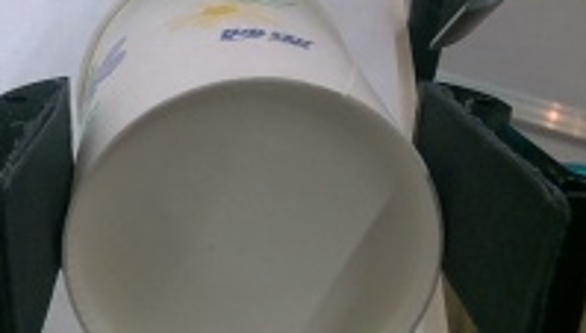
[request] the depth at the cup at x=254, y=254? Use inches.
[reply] 3.5 inches
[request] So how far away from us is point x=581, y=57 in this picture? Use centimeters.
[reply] 141.6 centimeters
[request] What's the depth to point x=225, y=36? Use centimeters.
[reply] 9.2 centimeters
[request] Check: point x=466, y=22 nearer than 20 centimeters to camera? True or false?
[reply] True
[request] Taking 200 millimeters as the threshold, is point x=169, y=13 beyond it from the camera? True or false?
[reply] False
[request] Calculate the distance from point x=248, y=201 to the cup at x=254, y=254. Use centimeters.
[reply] 0.8 centimeters
